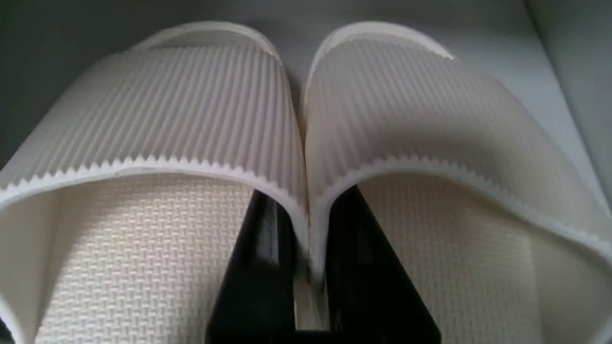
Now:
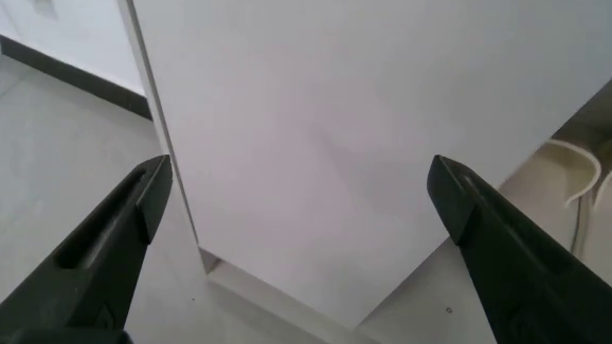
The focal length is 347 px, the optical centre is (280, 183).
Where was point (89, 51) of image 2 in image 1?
out of view
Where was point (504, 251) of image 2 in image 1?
on the gripper
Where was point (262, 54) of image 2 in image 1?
out of view
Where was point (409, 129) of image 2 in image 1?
out of view
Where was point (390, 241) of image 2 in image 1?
out of view
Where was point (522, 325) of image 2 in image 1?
on the gripper
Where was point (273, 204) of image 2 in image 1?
out of view
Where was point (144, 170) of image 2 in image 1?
on the gripper
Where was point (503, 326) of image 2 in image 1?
on the gripper
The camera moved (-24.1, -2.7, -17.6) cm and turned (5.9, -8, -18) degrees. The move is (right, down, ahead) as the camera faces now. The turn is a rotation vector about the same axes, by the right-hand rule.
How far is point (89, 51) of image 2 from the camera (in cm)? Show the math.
In image 1: out of view, so can't triangulate
Depth by eye ≈ 79.8 cm
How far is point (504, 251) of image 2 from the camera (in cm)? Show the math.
In image 1: it moves with the camera, so can't triangulate
Depth by eye ≈ 8.9 cm
